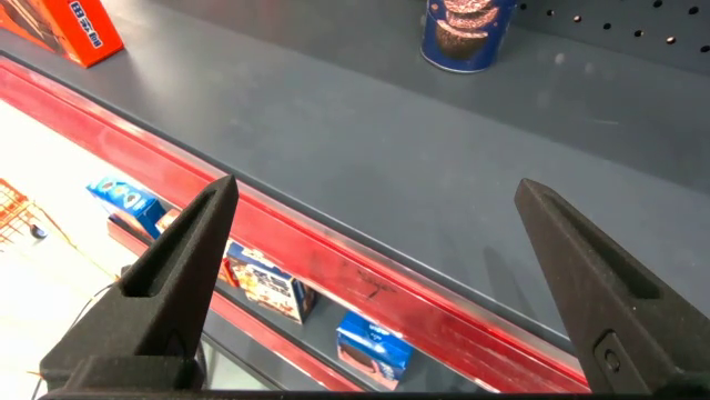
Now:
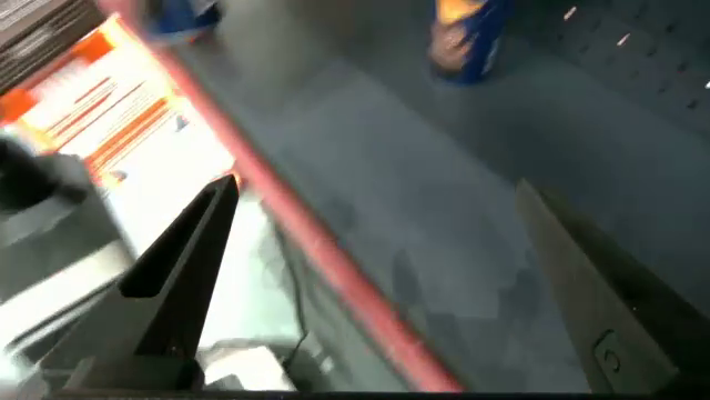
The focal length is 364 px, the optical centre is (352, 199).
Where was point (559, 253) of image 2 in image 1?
on the gripper
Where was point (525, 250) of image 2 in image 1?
[608, 167]
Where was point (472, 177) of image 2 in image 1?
[498, 110]
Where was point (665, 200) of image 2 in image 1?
[697, 84]
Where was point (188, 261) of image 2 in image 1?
on the gripper
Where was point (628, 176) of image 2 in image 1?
[648, 72]
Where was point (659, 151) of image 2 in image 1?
[657, 47]
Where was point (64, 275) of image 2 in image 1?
out of view
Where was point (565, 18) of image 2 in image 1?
out of view
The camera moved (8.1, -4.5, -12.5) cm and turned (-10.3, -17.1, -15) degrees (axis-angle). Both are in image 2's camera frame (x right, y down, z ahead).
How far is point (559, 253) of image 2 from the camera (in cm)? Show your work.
In image 1: it moves with the camera, so can't triangulate
Depth ≈ 9.8 cm
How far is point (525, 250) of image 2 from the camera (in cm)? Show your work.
In image 1: (608, 167)
Lens distortion: small
Corrected for the turn = (608, 167) rotated by (10.3, 17.1, 15) degrees = (838, 188)
Shift in x = 838 − 525 = 313 px
Pixels from centre = 838 − 352 = 486 px
Depth = (focal length × move right − pixels from centre × move ahead) / shift = (364 × 8.1 − 486 × (-12.5)) / 313 = (2948.4 − (-6075)) / 313 = 9023.4 / 313 = 28.8 cm
